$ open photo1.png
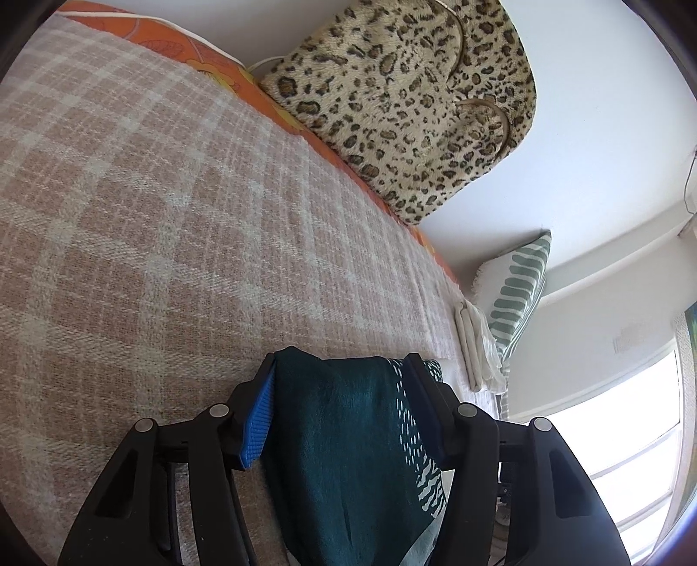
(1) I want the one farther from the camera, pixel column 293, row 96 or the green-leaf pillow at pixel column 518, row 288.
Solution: The green-leaf pillow at pixel column 518, row 288
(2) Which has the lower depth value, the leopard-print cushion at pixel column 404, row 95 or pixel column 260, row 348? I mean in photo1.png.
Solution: Pixel column 260, row 348
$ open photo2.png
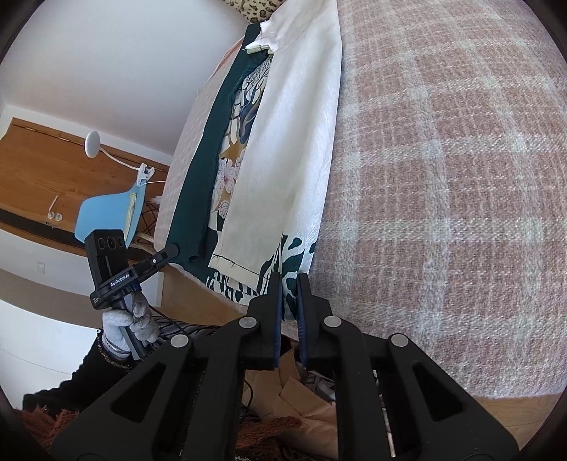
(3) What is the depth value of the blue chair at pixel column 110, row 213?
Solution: About 0.910 m
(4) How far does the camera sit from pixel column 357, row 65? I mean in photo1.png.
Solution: About 0.227 m
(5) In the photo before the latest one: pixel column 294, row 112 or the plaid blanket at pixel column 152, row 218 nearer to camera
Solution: The plaid blanket at pixel column 152, row 218
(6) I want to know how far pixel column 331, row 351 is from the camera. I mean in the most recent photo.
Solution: About 0.067 m
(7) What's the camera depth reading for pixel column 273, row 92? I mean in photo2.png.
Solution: About 0.189 m
